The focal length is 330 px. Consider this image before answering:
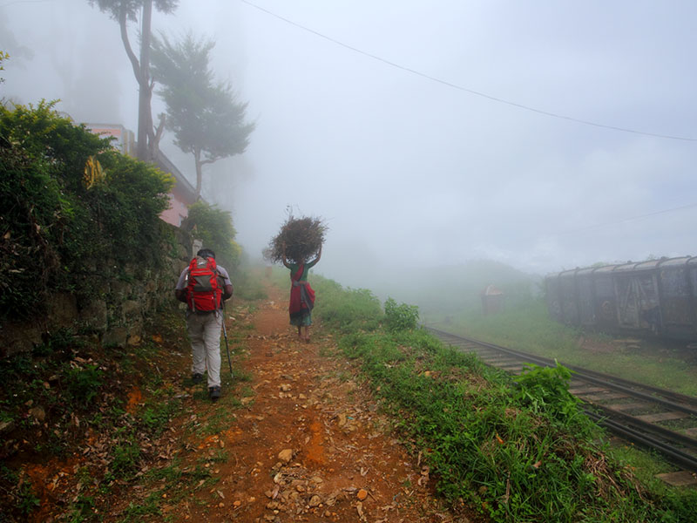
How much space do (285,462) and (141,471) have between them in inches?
51.4

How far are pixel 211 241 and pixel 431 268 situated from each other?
36040mm

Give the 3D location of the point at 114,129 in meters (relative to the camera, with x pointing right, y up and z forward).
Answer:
(-9.83, 5.54, 13.97)

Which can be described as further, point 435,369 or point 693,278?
point 693,278

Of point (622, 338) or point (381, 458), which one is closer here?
point (381, 458)

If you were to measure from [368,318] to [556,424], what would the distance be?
518 cm

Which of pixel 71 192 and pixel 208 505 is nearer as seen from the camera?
pixel 208 505

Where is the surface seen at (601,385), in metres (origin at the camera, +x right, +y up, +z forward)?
(6.30, -3.09, 8.28)

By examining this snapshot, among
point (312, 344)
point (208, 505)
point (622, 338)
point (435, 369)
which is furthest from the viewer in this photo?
point (622, 338)

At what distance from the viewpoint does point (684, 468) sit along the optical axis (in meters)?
4.89

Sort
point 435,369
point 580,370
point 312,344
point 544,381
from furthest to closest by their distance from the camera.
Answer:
point 580,370 → point 312,344 → point 435,369 → point 544,381

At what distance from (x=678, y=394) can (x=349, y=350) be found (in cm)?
746

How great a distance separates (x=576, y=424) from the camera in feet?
11.3

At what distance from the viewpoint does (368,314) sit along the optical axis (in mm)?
8445

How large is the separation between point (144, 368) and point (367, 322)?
4624 mm

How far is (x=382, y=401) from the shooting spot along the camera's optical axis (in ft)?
14.2

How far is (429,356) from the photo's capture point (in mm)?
5312

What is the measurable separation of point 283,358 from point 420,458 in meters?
3.44

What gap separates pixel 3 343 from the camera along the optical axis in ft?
9.52

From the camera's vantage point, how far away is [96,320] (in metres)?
4.06

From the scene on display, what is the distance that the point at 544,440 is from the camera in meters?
3.05

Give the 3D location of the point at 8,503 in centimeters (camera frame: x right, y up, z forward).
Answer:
(-230, -164, 225)

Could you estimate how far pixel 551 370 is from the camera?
3975 millimetres
